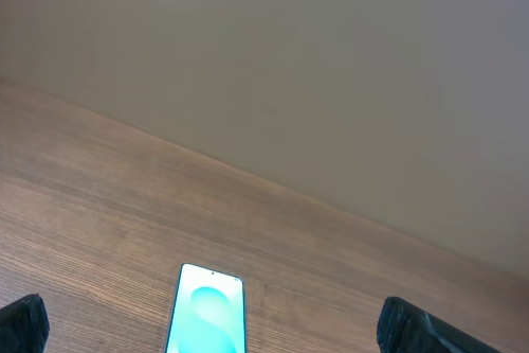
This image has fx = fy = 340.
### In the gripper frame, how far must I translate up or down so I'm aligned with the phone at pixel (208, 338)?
down by 172 millimeters

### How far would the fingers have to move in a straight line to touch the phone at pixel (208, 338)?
222 millimeters

